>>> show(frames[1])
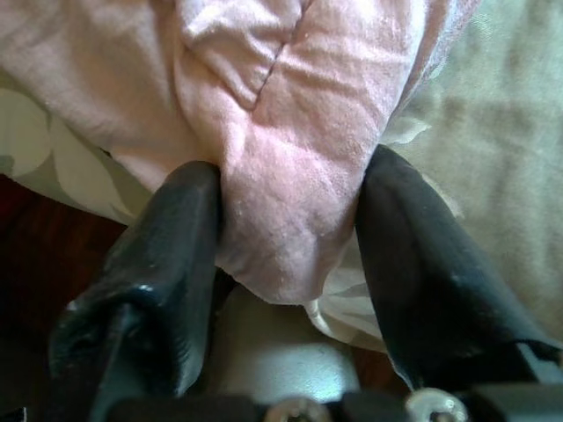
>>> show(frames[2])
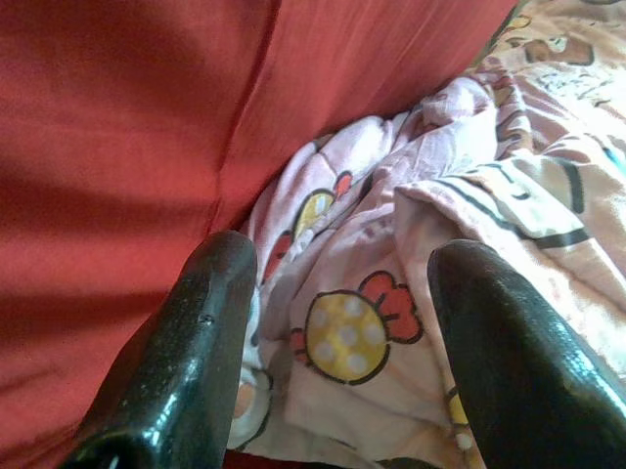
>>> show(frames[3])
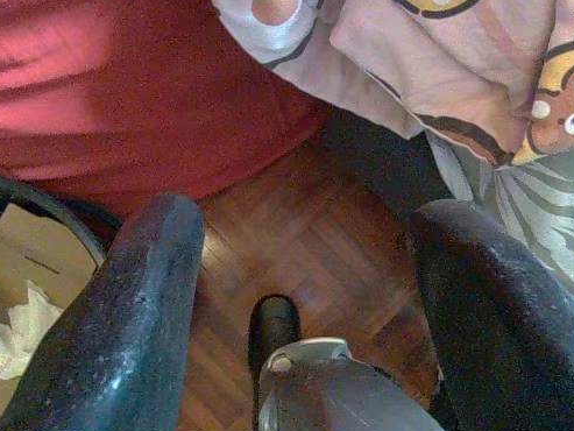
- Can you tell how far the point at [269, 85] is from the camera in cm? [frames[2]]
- 20 cm
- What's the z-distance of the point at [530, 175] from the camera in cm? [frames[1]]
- 10 cm
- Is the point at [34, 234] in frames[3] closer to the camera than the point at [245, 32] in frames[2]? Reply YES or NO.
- NO
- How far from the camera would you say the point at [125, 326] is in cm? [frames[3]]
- 6 cm
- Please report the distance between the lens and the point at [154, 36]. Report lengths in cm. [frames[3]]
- 30 cm
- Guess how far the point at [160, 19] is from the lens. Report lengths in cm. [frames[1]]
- 9 cm
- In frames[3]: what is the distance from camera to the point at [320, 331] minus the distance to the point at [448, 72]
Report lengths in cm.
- 40 cm
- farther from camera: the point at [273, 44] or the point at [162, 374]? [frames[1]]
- the point at [273, 44]
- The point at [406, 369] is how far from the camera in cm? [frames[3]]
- 68 cm
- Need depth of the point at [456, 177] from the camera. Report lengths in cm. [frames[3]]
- 43 cm
